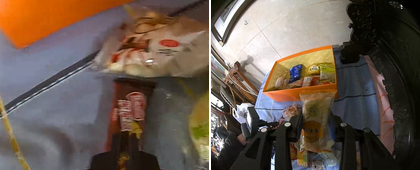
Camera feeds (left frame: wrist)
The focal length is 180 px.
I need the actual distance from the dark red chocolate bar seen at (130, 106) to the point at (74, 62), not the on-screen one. 7.5 cm or so.
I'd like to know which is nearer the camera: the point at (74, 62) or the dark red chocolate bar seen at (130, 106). The dark red chocolate bar seen at (130, 106), I think.
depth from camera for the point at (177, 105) Its depth is about 16.3 cm.
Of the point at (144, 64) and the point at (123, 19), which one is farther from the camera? Farther: the point at (123, 19)
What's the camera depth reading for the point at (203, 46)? Approximately 13.2 cm.
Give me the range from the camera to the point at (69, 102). Roughly 17.0 cm from the viewpoint.
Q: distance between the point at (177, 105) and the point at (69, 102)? I get 10.3 cm.
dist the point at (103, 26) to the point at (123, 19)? Somewhere around 2.5 cm.
